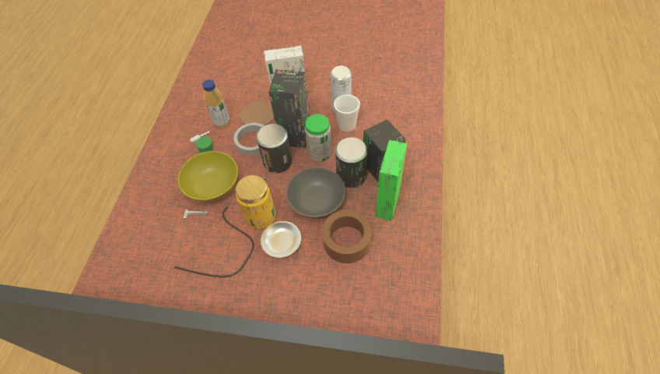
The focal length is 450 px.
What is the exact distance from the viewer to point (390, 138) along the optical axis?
1019 millimetres

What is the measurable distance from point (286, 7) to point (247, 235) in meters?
0.87

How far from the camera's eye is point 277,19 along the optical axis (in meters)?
1.49

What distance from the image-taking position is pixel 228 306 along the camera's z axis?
94.4 centimetres

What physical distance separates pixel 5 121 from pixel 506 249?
92.20 inches

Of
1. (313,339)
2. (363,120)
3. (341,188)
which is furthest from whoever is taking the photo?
(363,120)

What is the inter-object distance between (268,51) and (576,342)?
1339mm

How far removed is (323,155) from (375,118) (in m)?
0.20

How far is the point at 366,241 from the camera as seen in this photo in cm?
96.2

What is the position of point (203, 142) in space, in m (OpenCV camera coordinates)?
(-0.330, -0.117, 1.171)

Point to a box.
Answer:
(290, 104)

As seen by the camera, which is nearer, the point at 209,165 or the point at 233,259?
the point at 233,259

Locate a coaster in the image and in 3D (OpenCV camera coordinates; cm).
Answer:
(257, 113), at (-20.2, -20.4, 124.7)

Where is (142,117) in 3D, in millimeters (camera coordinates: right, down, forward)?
(-892, -332, 2138)

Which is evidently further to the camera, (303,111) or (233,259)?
(303,111)

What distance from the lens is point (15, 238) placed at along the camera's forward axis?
179.3cm

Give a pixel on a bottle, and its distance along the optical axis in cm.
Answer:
(215,105), 115.1 cm

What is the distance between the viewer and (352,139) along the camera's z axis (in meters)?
1.04

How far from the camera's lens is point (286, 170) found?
1131 mm

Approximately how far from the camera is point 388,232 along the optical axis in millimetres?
1027
